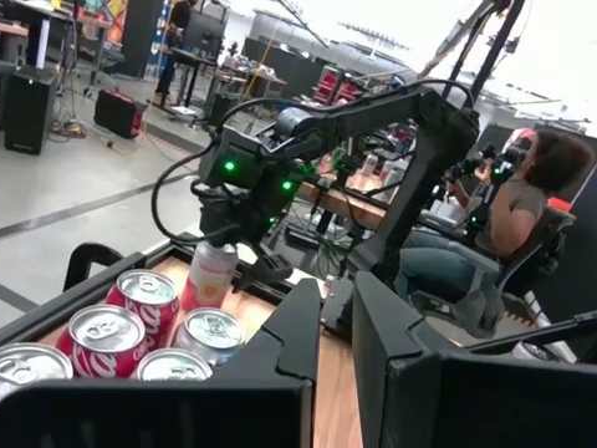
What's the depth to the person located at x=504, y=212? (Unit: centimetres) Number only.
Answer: 180.3
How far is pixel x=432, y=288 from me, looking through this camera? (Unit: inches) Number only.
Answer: 78.5
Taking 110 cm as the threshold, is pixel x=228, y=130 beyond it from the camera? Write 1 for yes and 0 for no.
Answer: 0
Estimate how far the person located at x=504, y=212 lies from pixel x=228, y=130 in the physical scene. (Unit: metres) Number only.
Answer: 1.647
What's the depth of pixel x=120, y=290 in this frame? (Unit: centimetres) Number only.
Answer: 34.3
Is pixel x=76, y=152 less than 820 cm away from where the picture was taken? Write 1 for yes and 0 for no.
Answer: 1
